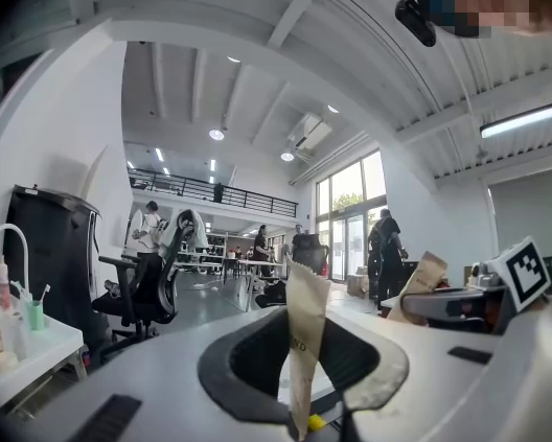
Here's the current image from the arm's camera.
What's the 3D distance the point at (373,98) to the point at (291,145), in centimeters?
Estimated: 483.8 cm.
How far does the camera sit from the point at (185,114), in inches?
It's roughly 194.5 in from the lens.
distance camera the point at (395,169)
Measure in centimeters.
It's 318.8 cm away.
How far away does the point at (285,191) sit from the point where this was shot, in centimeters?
Estimated at 677.7 cm.
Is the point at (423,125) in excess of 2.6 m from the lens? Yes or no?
no
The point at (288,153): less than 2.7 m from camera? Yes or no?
no
